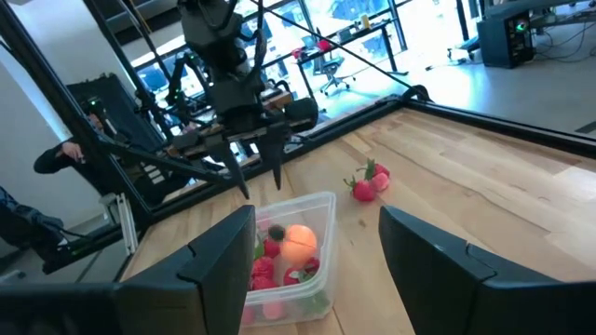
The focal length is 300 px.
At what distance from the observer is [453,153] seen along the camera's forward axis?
1.689ft

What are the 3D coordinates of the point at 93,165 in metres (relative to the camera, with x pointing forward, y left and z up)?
(0.705, 0.478, 0.006)

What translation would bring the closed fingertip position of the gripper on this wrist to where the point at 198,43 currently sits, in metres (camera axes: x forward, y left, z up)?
(0.204, 0.112, 0.148)

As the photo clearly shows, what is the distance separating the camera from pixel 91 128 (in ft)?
2.211

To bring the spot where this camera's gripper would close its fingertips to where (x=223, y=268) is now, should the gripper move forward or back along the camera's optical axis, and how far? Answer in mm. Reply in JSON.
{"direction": "back", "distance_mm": 38}

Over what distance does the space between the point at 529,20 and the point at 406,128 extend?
12.799 ft

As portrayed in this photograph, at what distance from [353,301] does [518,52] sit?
4159 mm

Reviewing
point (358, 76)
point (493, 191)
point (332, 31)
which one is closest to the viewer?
point (493, 191)

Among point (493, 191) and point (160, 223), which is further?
point (160, 223)

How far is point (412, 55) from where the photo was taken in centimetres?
433.4

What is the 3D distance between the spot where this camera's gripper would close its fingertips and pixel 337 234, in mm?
355

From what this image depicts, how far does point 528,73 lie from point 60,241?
3937mm

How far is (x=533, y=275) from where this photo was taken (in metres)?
0.060

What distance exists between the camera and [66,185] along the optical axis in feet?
11.414

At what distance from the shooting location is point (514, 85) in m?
2.962

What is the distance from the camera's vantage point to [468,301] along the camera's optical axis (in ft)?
0.201

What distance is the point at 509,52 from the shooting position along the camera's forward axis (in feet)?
10.999

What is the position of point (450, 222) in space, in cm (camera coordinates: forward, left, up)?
(38.4, -19.6, -7.1)

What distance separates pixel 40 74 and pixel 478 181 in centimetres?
83.6

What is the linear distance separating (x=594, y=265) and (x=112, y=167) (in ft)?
2.733

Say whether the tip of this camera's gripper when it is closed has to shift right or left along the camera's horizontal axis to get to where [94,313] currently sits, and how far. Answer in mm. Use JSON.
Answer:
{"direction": "left", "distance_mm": 34}

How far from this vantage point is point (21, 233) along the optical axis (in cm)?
73.4

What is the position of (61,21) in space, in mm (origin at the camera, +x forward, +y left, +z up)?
(3244, 2546, 1582)

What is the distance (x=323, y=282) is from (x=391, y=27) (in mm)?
4574

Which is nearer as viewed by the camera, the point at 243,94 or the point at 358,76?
the point at 243,94

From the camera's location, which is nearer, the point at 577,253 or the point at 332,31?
the point at 577,253

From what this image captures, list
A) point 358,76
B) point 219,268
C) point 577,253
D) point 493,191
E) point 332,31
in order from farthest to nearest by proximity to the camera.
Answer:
point 358,76
point 332,31
point 493,191
point 577,253
point 219,268
